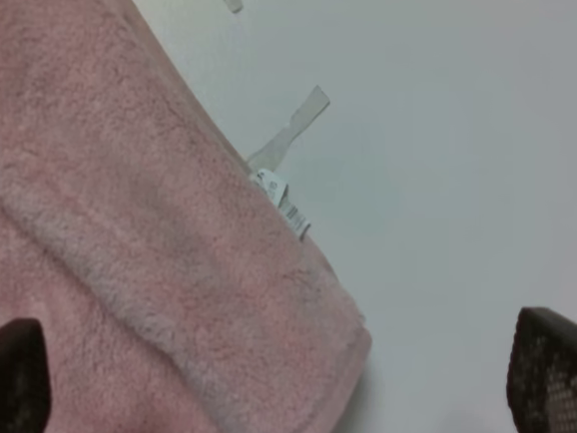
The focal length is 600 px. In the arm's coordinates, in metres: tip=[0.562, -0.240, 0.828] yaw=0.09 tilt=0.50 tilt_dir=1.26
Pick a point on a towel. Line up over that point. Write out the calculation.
Towel: at (103, 216)
Where the gripper would land: (241, 331)
Offset right in the picture ~ -0.036 m
Offset up in the picture ~ 0.030 m
Picture right, in the arm's axes = (cos(yaw), sin(yaw)) = (cos(0.09), sin(0.09)) = (0.996, 0.090)
Picture up, in the arm's axes = (-sin(yaw), cos(yaw)) = (-0.090, 0.996)
Move = offset right * picture right + offset up * picture up = -0.036 * (0.996, 0.090) + 0.030 * (-0.090, 0.996) = (-0.039, 0.027) m
Goal = tip + move = (0.562, -0.240) + (-0.039, 0.027) = (0.523, -0.213) m
Distance to move = sqrt((-0.039)**2 + 0.027**2) = 0.047 m
Already lined up (within 0.02 m)? 0.047 >= 0.02, so no
